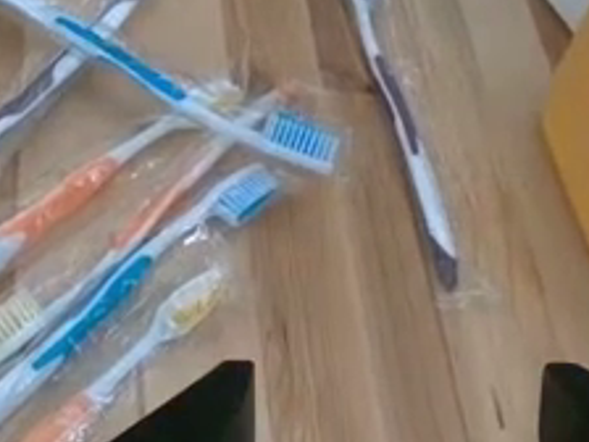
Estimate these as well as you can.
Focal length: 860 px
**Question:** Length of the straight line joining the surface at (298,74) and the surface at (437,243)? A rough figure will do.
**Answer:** About 10 centimetres

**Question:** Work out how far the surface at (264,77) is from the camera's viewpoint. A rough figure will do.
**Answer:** About 39 centimetres

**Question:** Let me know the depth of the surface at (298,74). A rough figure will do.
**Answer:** About 39 centimetres

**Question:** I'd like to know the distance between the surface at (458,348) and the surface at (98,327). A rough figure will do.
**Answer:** About 14 centimetres

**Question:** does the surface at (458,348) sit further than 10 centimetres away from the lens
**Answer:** Yep

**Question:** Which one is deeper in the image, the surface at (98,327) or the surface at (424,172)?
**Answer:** The surface at (424,172)

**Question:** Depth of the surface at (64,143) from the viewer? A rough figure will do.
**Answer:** About 34 centimetres

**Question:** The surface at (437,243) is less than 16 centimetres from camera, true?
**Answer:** Nope

